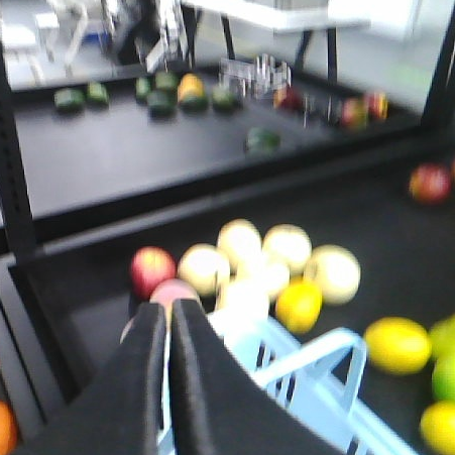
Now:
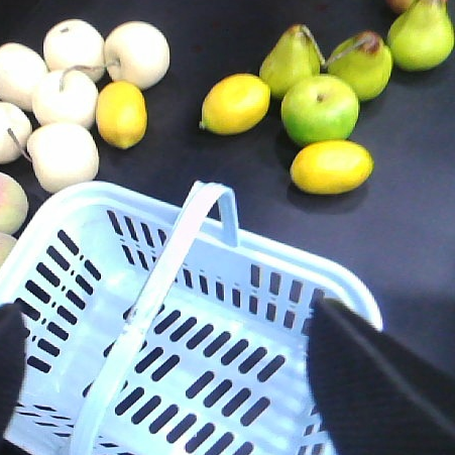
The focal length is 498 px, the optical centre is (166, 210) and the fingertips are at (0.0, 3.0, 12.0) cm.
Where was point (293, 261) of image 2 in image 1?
[391, 451]
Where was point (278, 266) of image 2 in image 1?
[376, 449]
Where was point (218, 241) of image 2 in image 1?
[333, 401]
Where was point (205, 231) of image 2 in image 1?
[326, 387]
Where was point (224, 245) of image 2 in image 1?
[337, 407]
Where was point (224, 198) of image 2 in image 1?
[357, 355]
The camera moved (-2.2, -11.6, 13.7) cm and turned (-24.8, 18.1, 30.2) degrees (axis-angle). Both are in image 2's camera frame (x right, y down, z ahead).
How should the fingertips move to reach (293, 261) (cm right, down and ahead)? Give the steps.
Match in image 1: (391, 451)
Lens distortion: small
Without the rotation = (391, 451) rotated by (24.8, -18.1, -30.2) degrees = (240, 132)
Disparity in y = 132 − 261 = -129 px
Pixels from centre = 132 − 210 = -78 px
Depth = (focal length × move down − pixels from centre × move ahead) ÷ disparity = (498 × (-11.6) − (-78) × 13.7) ÷ (-129) = (-5776.8 − (-1068.6)) ÷ (-129) = -4708.2 ÷ (-129) = 36.5 cm
Right of the camera = (x − centre x) × depth ÷ focal length = (293 − 166) × 36.5 ÷ 498 = 9.3 cm
Down from the camera = (y − centre y) × depth ÷ focal length = (261 − 210) × 36.5 ÷ 498 = 3.7 cm
Offset = (right, down, depth) − fingertips = (9.3, 3.7, 36.5) − (0.0, 3.0, 12.0) = (9.3, 0.7, 24.5) cm
Between the fingers? no
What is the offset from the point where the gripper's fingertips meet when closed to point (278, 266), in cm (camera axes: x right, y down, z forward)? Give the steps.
Match in image 1: (376, 449)
Lens distortion: small
Without the rotation = (376, 449) rotated by (24.8, -18.1, -30.2) degrees = (229, 137)
Disparity in y = 137 − 266 = -129 px
Pixels from centre = 137 − 210 = -73 px
Depth = (focal length × move down − pixels from centre × move ahead) ÷ disparity = (498 × (-11.6) − (-73) × 13.7) ÷ (-129) = (-5776.8 − (-1000.1)) ÷ (-129) = -4776.7 ÷ (-129) = 37.0 cm
Right of the camera = (x − centre x) × depth ÷ focal length = (278 − 166) × 37.0 ÷ 498 = 8.3 cm
Down from the camera = (y − centre y) × depth ÷ focal length = (266 − 210) × 37.0 ÷ 498 = 4.2 cm
Offset = (right, down, depth) − fingertips = (8.3, 4.2, 37.0) − (0.0, 3.0, 12.0) = (8.3, 1.2, 25.0) cm
Between the fingers? no
